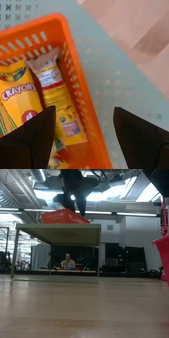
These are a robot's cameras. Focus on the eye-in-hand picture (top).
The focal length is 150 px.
is the yellow crayon box at <14, 91> on the gripper's right side no
Checking: how far is the yellow crayon box at <14, 91> from my camera right now? around 13.0 centimetres
Is the pointing axis of your fingers within 1 centimetre of the narrow yellow-and-red packet at <56, 101>? no
How much up-down offset separates the yellow crayon box at <14, 91> from the TCP's approach line in the tool frame? up: 0.6 centimetres
what depth is the narrow yellow-and-red packet at <56, 101> at around 13.6 centimetres
